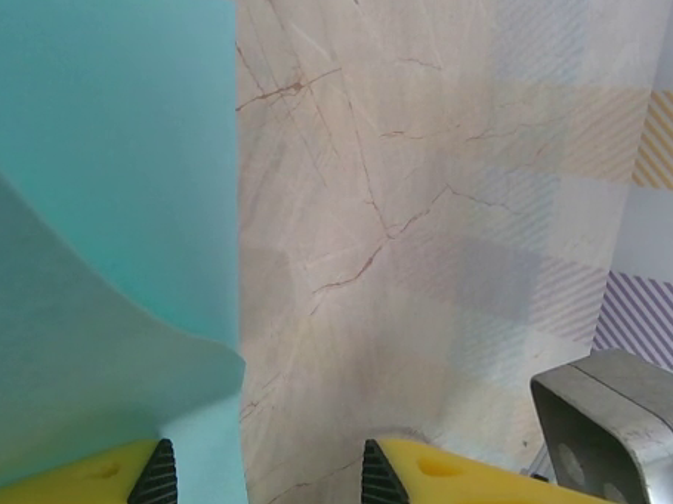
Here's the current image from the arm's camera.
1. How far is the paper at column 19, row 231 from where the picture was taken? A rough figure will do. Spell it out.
three inches
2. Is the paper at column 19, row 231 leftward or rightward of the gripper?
left
